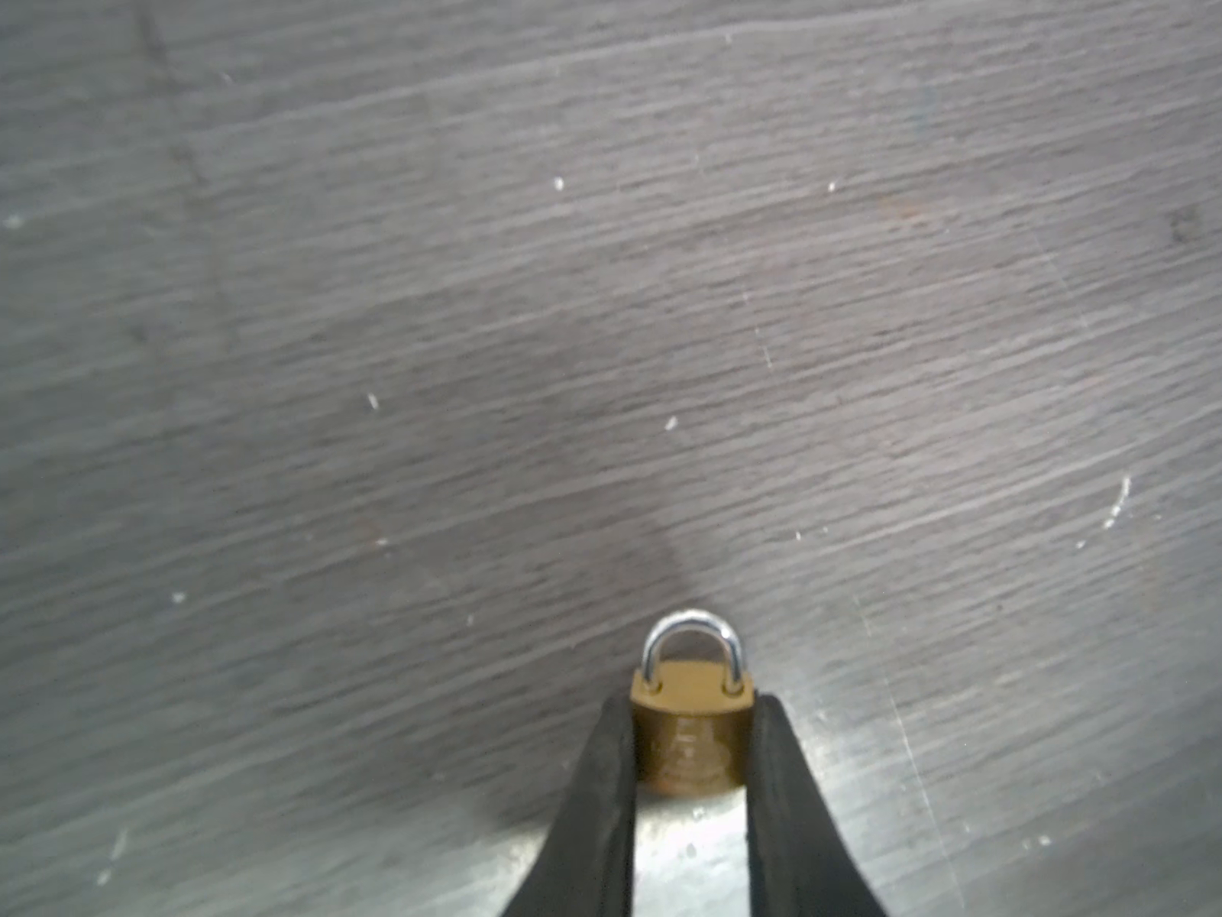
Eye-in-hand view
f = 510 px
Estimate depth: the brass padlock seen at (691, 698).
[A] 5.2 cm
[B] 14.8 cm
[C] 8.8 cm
C

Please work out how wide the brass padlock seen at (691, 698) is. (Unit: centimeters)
2.1 cm

